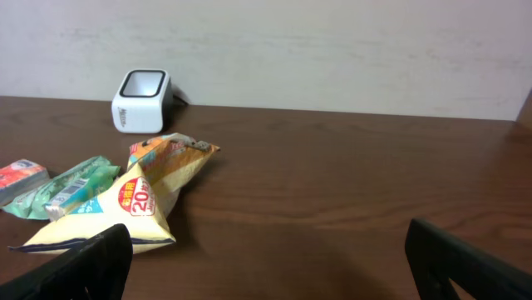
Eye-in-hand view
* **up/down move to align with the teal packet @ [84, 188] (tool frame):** Down: 8.7 cm.
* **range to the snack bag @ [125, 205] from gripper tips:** 17.9 cm.
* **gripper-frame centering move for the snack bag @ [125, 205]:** Left: 11.9 cm / down: 6.8 cm.
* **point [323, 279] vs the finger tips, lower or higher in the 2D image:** Lower.
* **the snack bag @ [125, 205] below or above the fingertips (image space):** Above.
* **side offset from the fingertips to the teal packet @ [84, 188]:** Left: 19.3 cm.
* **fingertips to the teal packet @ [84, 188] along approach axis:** 17.0 cm.
